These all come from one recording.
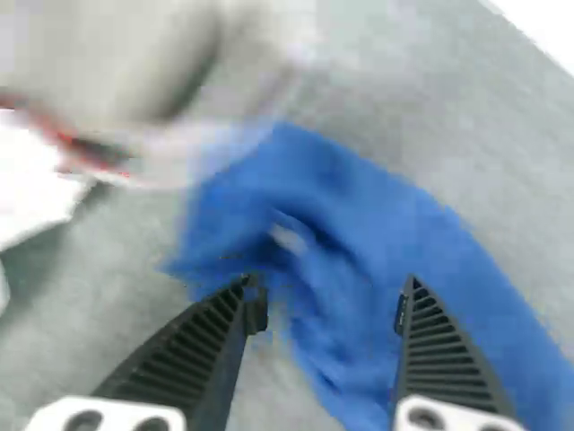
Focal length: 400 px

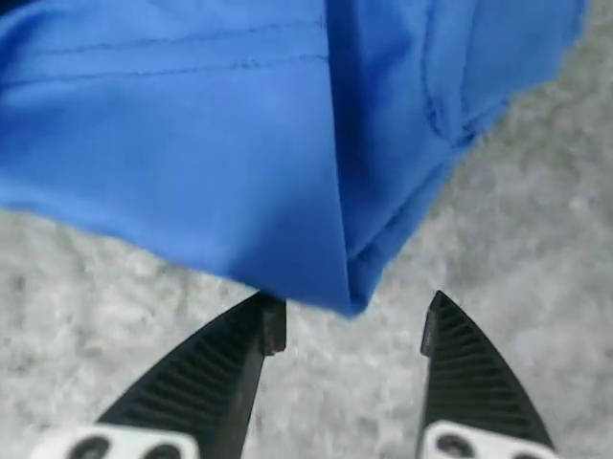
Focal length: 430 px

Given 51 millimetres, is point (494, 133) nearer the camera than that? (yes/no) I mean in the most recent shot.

no

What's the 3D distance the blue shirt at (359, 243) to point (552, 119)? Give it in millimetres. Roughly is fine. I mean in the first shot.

166 millimetres

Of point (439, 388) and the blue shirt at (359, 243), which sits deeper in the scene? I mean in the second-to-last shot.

the blue shirt at (359, 243)

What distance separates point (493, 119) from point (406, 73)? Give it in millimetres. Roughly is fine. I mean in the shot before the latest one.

67 millimetres

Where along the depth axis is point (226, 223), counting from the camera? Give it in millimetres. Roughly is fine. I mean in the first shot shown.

244 millimetres

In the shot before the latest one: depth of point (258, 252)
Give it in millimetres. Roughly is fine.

248 millimetres

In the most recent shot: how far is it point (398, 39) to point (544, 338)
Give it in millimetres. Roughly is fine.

106 millimetres

